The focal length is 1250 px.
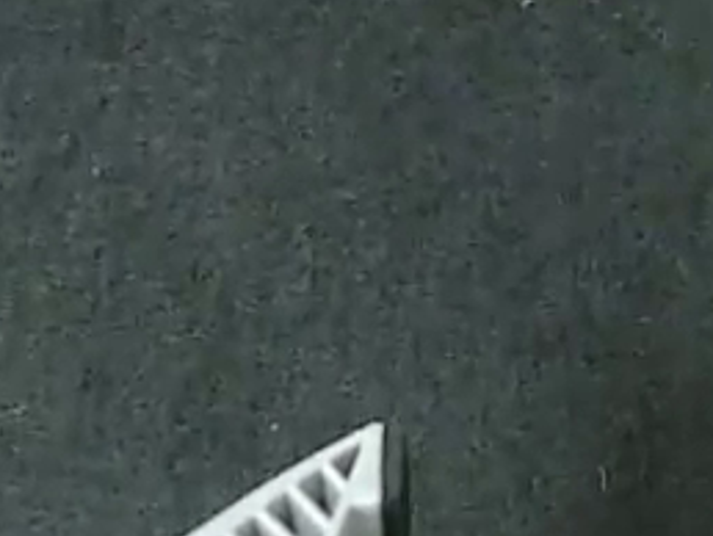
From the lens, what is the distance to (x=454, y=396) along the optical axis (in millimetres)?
176

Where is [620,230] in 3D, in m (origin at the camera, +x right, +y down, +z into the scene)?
(0.038, -0.005, 0.179)

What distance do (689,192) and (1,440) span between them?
0.105 meters

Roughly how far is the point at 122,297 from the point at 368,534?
85 millimetres

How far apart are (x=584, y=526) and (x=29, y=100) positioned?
105 mm

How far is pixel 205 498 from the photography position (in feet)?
0.579

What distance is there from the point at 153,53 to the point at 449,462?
0.257ft

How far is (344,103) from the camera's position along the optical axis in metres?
0.191

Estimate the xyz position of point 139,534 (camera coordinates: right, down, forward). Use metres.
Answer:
(-0.030, 0.037, 0.176)

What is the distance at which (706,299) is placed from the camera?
6.87 inches

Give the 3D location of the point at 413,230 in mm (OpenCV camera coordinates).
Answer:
(8, -5, 184)

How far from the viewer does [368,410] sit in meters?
0.177

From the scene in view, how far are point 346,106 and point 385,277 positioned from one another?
0.028 m

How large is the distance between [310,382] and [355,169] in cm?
3.3

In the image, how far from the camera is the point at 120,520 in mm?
177

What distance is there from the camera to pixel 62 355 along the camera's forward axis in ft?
0.609

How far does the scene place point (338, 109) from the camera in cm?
19.1

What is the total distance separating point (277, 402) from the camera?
7.06 inches
